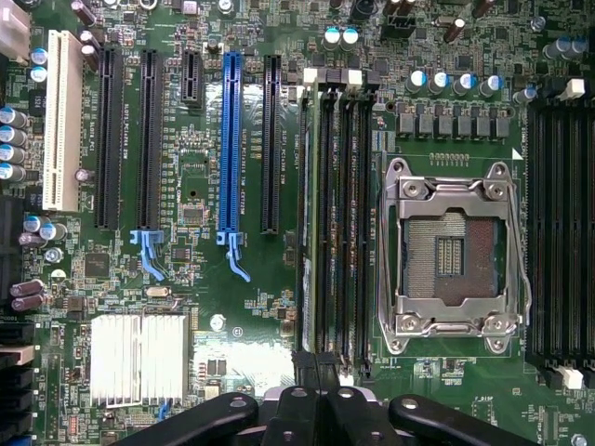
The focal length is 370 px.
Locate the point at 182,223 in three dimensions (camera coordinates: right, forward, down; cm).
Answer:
(-5.9, 18.8, -0.2)

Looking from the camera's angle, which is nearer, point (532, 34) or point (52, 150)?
point (52, 150)

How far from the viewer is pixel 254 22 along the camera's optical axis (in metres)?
0.19

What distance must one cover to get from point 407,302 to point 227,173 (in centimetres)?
11.3

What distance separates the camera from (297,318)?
189 mm

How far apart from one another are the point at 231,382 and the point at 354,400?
0.11 m

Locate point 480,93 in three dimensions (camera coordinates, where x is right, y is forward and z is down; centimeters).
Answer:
(10.1, 19.9, -7.3)

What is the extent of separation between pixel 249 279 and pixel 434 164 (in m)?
0.12

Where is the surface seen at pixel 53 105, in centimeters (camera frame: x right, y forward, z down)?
(-11.6, 17.2, -5.8)

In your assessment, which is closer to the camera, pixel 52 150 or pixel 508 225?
pixel 52 150

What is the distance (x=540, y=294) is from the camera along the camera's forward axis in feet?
0.64

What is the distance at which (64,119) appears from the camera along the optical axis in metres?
0.17

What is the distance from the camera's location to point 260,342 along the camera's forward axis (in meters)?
0.19

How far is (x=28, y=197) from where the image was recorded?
0.590ft

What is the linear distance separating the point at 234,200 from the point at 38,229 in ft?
0.32

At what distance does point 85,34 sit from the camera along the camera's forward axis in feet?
0.58

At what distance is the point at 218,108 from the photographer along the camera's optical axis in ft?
0.63

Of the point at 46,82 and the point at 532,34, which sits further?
the point at 532,34

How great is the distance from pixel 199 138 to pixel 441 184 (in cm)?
12.9

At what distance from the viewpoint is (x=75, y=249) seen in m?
0.18

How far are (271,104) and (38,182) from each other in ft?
0.41
